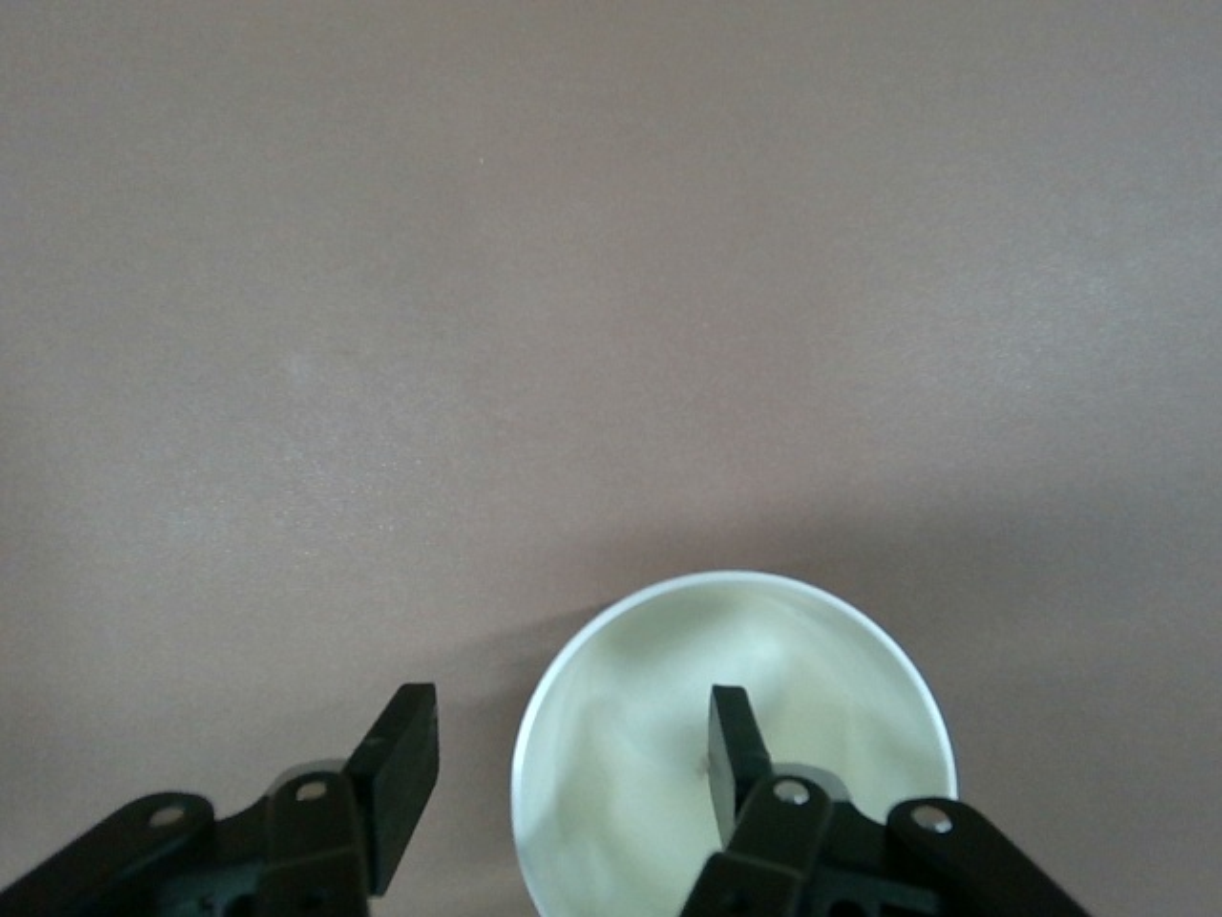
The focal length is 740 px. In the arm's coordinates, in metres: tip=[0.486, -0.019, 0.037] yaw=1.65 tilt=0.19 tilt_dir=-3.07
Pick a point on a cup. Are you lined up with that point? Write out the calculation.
Cup: pixel (613, 807)
Spot straight below the gripper: (576, 721)
Offset right in the image ~ 0.009 m
Offset up in the image ~ -0.023 m
Image right, in the arm's axes = (cos(yaw), sin(yaw)) = (cos(1.65), sin(1.65)) = (-0.079, 0.997)
Image up, in the arm's axes = (-sin(yaw), cos(yaw)) = (-0.997, -0.079)
Move = offset right * image right + offset up * image up = 0.009 * (-0.079, 0.997) + (-0.023) * (-0.997, -0.079) = (0.022, 0.011) m
New position = tip + move = (0.486, -0.019) + (0.022, 0.011) = (0.508, -0.008) m
Length of the move = sqrt(0.022**2 + 0.011**2) = 0.025 m
Lined up (within 0.02 m)? 0.025 >= 0.02, so no
